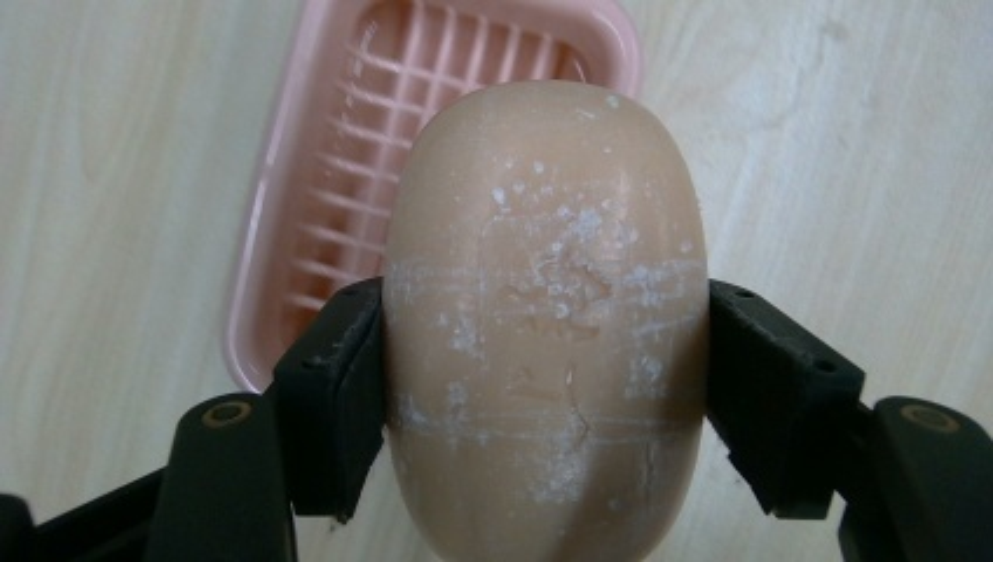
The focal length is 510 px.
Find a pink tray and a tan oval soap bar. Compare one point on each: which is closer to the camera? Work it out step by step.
Pink tray: pixel (387, 57), depth ~ 13.9 cm
Tan oval soap bar: pixel (546, 279), depth ~ 7.5 cm
Comparison: 7.5 < 13.9
Closer: tan oval soap bar
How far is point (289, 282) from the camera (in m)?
0.134
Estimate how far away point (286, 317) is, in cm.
13.6
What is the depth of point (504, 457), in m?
0.076
